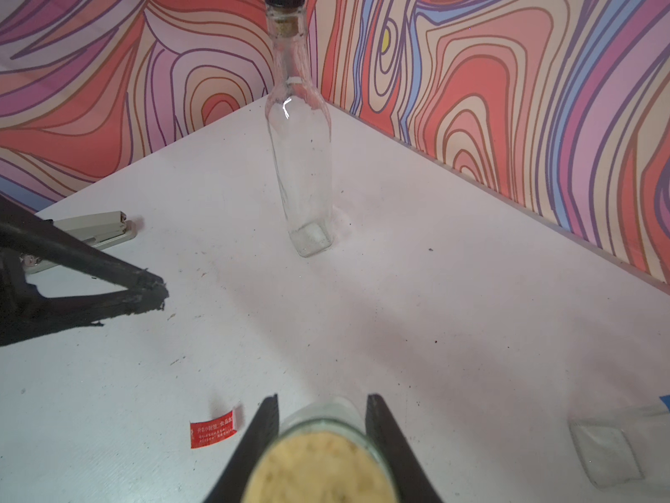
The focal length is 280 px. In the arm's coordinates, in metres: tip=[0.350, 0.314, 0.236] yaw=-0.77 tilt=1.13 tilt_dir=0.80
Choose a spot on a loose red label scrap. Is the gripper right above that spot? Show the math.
Loose red label scrap: at (213, 428)
Where the gripper would land: (327, 460)
Gap right in the picture ≈ -0.117 m
Gap up in the picture ≈ 0.024 m
Picture right, in the arm's axes = (cos(yaw), sin(yaw)) = (cos(-0.77), sin(-0.77)) = (0.718, -0.696)
Picture up, in the arm's axes = (-sin(yaw), cos(yaw)) = (0.696, 0.718)
Move = gap right × picture right + gap up × picture up = -0.117 × (0.718, -0.696) + 0.024 × (0.696, 0.718) = (-0.067, 0.099) m
Target = tip + move = (0.350, 0.314) + (-0.067, 0.099) = (0.283, 0.413) m
Length of the move = √((-0.067)² + 0.099²) = 0.120 m
Lined up (within 0.02 m)? 0.120 ≥ 0.02, so no
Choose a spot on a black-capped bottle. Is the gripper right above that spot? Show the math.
Black-capped bottle: at (299, 174)
Where the gripper would land: (327, 460)
Gap right in the picture ≈ -0.030 m
Gap up in the picture ≈ 0.223 m
Picture right, in the arm's axes = (cos(yaw), sin(yaw)) = (cos(-0.77), sin(-0.77)) = (0.718, -0.696)
Picture up, in the arm's axes = (-sin(yaw), cos(yaw)) = (0.696, 0.718)
Move = gap right × picture right + gap up × picture up = -0.030 × (0.718, -0.696) + 0.223 × (0.696, 0.718) = (0.134, 0.181) m
Target = tip + move = (0.350, 0.314) + (0.134, 0.181) = (0.484, 0.495) m
Length of the move = √(0.134² + 0.181²) = 0.225 m
Lined up (within 0.02 m)? 0.225 ≥ 0.02, so no
